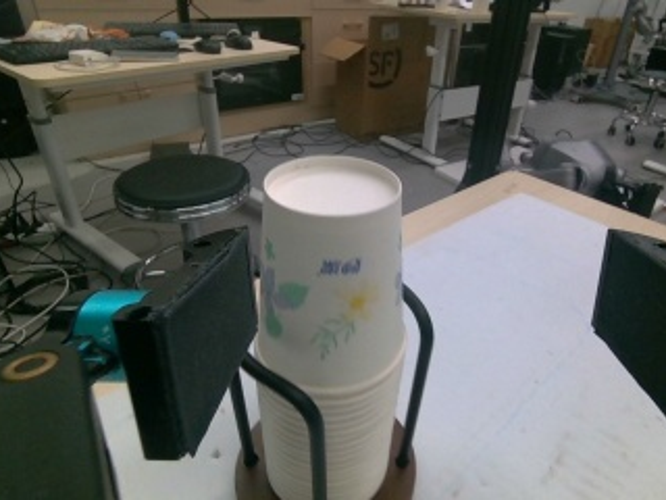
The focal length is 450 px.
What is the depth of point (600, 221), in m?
0.622
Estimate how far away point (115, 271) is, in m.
1.401
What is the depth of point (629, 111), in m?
3.443
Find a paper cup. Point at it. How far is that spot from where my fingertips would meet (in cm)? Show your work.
Where the fingertips would meet: at (426, 274), depth ≈ 11.2 cm
Paper cup: at (331, 284), depth ≈ 16.4 cm
Ahead = object depth - fingertip depth = 16.4 - 11.2 = 5.2 cm
Right of the fingertips ≈ -2.9 cm
Down from the fingertips ≈ 0.7 cm
Straight-line distance = sqrt(ahead^2 + right^2 + down^2) = sqrt(5.2^2 + (-2.9)^2 + 0.7^2) = 6.0 cm
